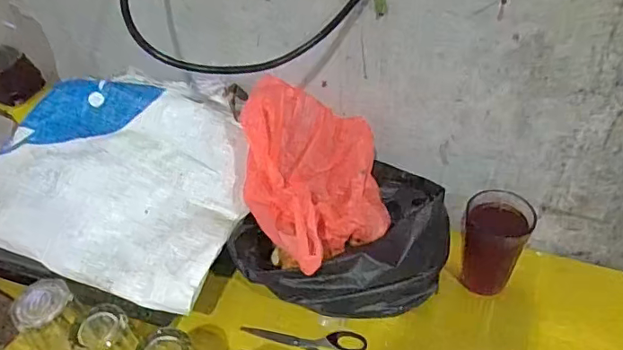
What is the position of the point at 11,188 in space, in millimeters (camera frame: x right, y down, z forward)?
(-389, 18, 674)

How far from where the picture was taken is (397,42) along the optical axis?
0.59 metres

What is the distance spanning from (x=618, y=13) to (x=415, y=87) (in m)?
0.22

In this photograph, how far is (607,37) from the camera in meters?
0.51

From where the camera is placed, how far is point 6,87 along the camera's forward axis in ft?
2.44

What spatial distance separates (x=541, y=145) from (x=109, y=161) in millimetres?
535

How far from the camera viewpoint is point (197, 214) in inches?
25.50

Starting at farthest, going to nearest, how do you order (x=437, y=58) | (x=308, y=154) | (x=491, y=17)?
(x=308, y=154), (x=437, y=58), (x=491, y=17)

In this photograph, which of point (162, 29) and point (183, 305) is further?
point (162, 29)

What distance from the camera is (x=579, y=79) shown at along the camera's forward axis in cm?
54.8

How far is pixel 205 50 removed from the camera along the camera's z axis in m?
0.71

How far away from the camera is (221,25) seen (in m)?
0.67

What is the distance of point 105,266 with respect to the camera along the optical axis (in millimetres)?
597

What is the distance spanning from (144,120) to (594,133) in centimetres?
56.0

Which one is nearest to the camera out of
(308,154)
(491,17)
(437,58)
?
(491,17)

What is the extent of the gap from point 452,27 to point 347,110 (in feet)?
0.59

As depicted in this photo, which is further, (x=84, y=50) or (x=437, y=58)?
(x=84, y=50)

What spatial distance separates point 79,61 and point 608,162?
28.79 inches

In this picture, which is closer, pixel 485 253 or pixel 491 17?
pixel 491 17

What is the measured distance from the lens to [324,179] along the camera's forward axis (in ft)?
2.12

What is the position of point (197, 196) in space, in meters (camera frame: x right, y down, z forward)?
(-0.144, 0.027, 0.661)

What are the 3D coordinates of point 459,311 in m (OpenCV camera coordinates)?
(0.186, 0.172, 0.656)

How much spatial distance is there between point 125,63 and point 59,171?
206mm
